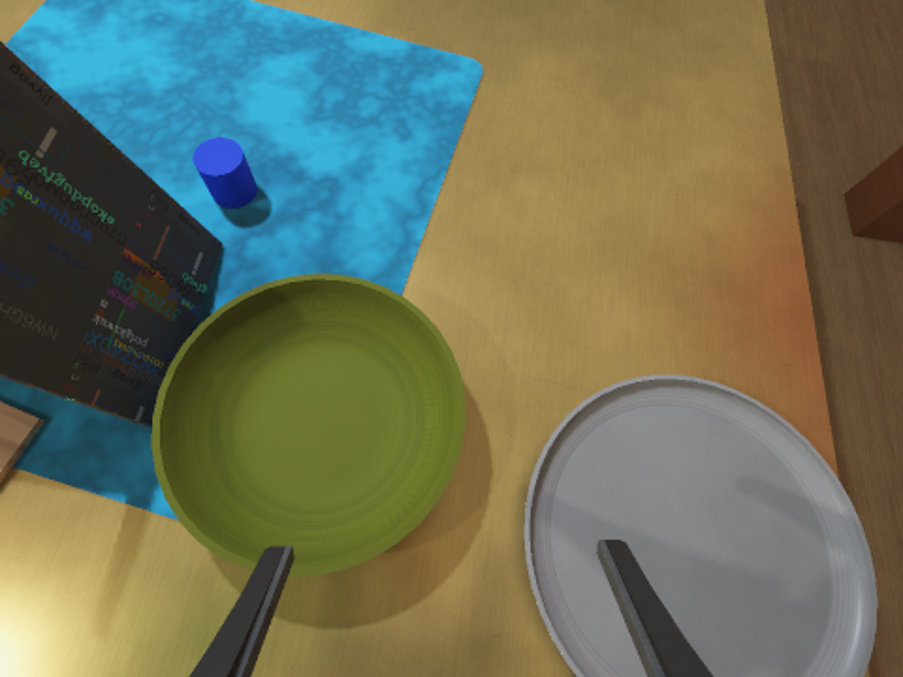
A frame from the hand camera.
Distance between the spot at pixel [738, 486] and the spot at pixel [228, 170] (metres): 0.282 m
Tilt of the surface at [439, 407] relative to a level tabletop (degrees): 47°
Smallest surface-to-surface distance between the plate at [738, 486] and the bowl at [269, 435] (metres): 0.037 m
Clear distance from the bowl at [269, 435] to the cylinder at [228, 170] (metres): 0.066 m
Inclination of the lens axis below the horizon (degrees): 67°
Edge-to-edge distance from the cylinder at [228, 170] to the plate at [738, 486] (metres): 0.197 m
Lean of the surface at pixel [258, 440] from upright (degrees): 90°
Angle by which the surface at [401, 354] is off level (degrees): 37°
